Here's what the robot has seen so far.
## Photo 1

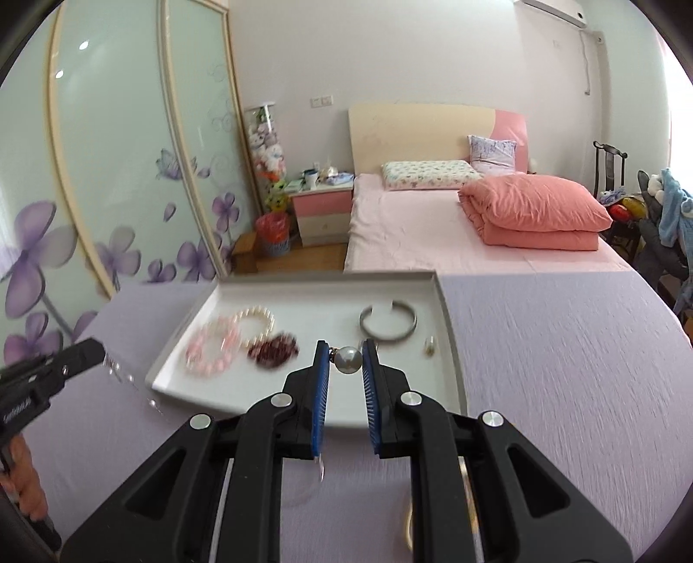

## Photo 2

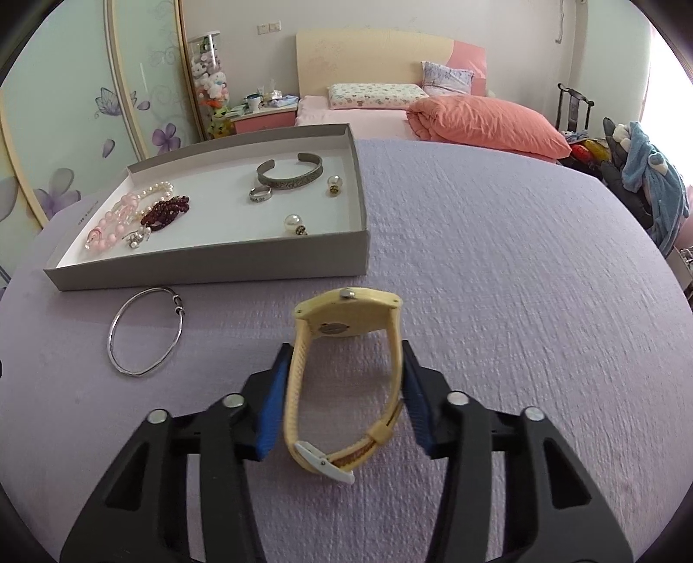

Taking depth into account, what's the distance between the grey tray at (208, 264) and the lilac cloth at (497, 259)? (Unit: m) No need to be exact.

The real-world distance between the grey tray at (208, 264) and the lilac cloth at (497, 259) is approximately 0.2 m.

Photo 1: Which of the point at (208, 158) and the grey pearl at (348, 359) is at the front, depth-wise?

Of the two, the point at (208, 158) and the grey pearl at (348, 359), the one nearest the camera is the grey pearl at (348, 359).

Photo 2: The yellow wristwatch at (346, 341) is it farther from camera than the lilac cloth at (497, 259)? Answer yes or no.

No

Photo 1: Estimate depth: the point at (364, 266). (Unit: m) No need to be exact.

The depth at the point at (364, 266) is 1.0 m.

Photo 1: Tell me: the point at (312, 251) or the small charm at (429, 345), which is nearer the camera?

Of the point at (312, 251) and the small charm at (429, 345), the camera is closer to the small charm at (429, 345).

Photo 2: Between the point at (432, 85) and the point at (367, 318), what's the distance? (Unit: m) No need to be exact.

The direct distance between the point at (432, 85) and the point at (367, 318) works out to 2.1 m.

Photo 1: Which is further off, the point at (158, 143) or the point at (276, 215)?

As for the point at (158, 143) and the point at (276, 215), the farther away is the point at (276, 215).

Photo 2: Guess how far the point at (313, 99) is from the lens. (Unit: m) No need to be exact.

The distance from the camera to the point at (313, 99) is 1.6 m.

